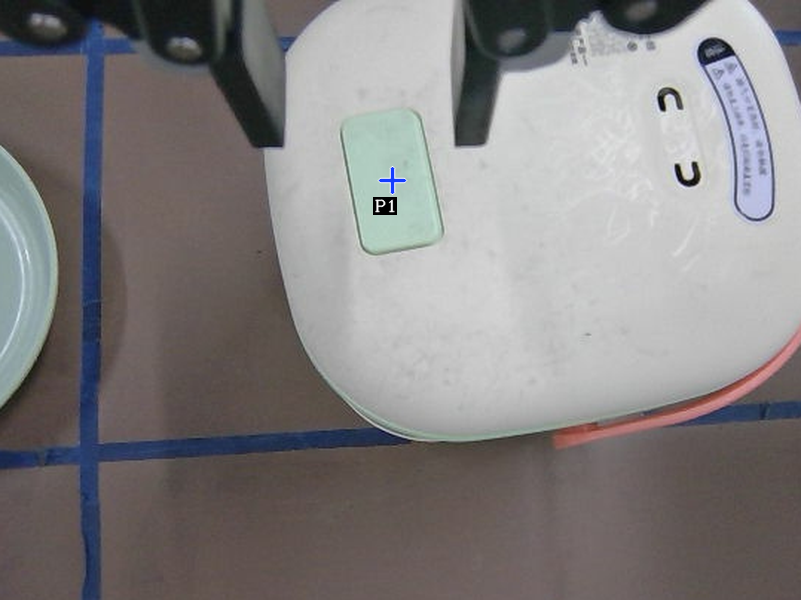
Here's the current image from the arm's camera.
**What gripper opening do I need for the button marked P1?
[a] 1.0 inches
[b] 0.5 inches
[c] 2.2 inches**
[a]

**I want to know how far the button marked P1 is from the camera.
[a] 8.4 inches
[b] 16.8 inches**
[a]

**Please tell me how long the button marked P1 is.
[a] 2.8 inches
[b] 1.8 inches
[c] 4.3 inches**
[b]

